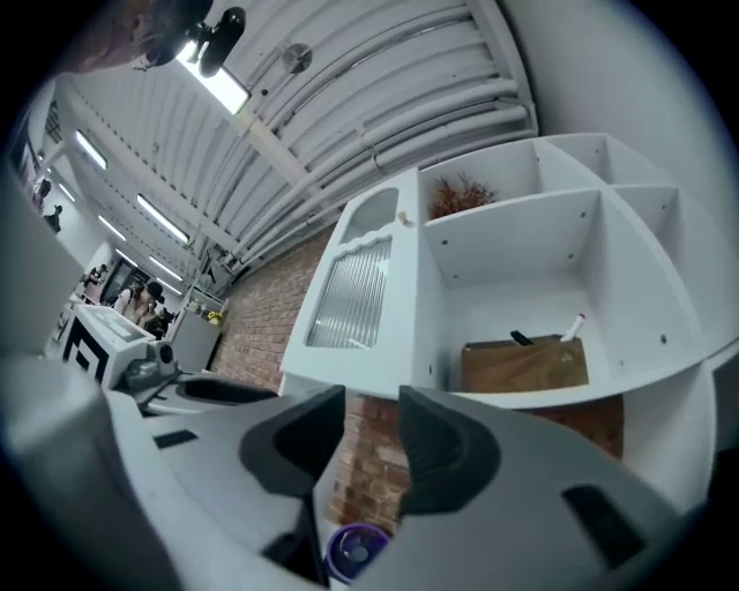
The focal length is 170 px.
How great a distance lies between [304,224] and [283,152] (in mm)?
694

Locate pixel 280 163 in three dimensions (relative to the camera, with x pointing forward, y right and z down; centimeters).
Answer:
(120.0, -77.3, -116.1)

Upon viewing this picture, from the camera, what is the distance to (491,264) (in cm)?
38.1

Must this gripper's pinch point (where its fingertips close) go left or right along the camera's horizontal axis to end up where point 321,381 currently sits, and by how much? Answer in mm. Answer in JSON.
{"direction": "left", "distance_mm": 71}

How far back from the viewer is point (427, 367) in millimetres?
239

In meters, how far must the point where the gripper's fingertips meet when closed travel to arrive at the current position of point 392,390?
0.112

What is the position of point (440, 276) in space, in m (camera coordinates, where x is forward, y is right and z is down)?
(0.431, 0.184, -0.053)

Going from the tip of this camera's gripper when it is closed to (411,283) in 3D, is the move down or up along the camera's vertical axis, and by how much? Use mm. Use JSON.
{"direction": "up", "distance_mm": 74}

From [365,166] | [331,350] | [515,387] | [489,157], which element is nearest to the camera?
[515,387]

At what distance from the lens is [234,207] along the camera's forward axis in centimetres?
188.7

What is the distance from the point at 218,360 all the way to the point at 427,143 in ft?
8.900

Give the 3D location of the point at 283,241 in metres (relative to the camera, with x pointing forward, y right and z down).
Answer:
(1.839, -0.984, -0.634)

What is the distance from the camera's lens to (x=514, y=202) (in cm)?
24.2

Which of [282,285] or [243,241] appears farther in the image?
[243,241]

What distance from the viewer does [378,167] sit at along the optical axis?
1.003m

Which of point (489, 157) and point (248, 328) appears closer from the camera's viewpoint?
point (489, 157)

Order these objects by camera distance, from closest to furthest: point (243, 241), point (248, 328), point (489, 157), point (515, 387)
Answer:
point (515, 387)
point (489, 157)
point (248, 328)
point (243, 241)

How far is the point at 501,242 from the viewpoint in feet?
1.053

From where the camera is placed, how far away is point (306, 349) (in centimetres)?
32.7

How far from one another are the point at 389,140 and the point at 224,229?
280.8 cm

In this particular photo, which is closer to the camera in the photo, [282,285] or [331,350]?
[331,350]

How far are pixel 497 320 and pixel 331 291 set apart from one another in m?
0.416

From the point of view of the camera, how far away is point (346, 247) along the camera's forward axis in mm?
441

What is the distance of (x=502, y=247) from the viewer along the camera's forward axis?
329 mm

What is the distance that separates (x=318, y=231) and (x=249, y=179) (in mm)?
1090

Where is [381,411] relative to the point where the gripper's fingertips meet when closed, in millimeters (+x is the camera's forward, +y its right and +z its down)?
(376, 45, 300)

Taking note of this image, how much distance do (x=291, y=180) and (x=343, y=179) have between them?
615 millimetres
